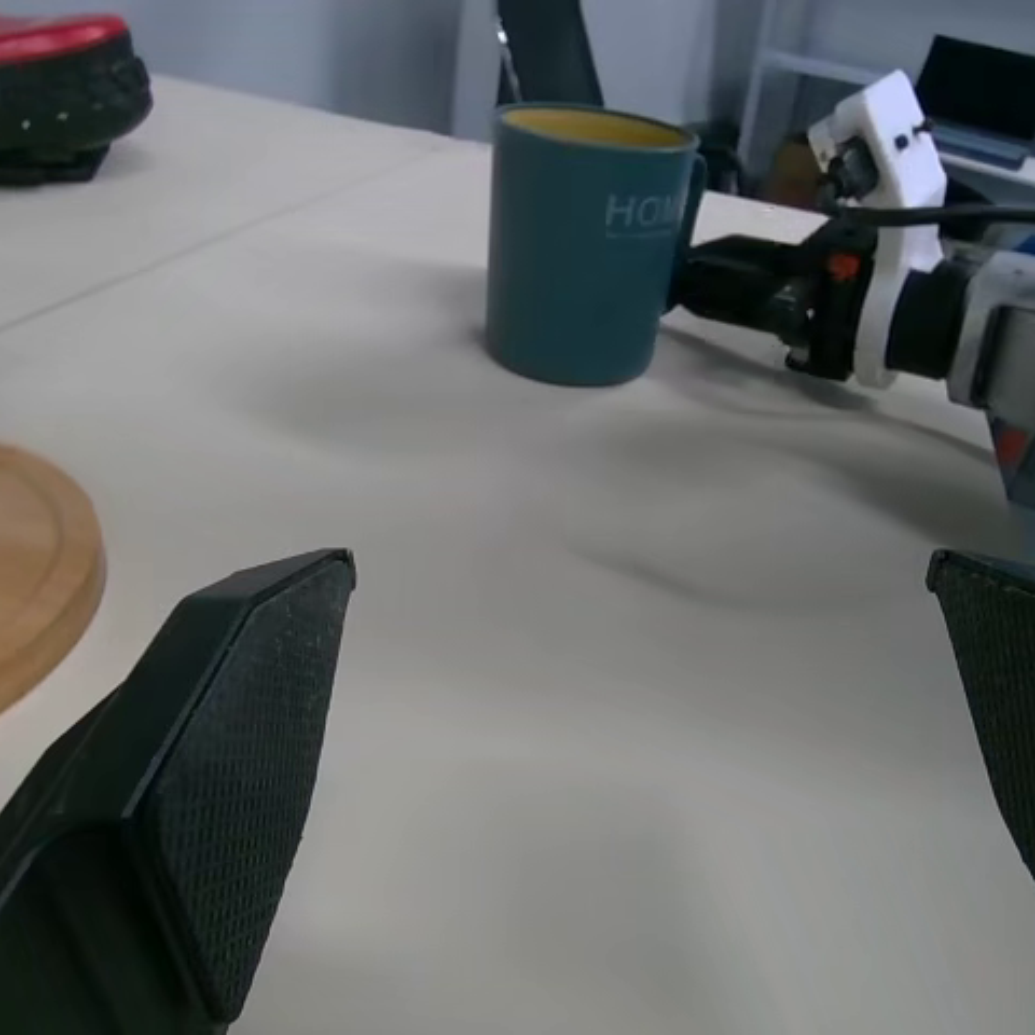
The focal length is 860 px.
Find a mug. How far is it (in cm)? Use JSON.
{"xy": [578, 251], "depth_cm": 31.7}
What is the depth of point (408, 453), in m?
0.29
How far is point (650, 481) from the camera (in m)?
0.30
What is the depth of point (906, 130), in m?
0.32
